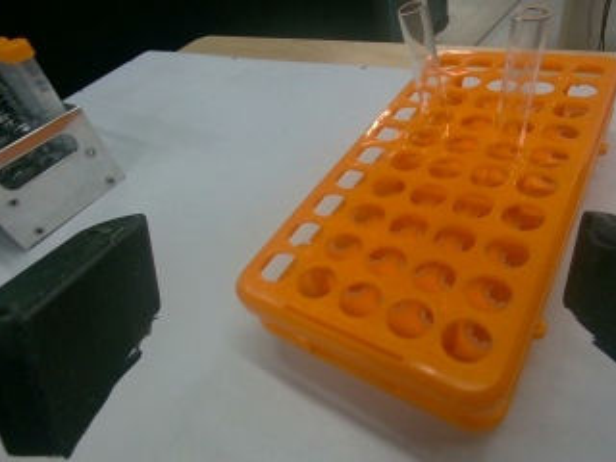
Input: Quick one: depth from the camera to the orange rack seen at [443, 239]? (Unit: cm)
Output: Close to 18.7 centimeters.
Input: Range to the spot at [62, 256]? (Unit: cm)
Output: About 7.2 centimeters.
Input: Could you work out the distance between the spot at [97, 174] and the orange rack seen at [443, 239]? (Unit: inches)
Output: 12.4 inches
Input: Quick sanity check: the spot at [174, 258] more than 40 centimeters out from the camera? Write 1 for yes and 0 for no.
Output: 0
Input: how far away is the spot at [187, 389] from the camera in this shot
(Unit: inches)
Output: 8.7 inches or so.
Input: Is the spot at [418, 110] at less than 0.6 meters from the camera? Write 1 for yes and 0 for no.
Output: 1
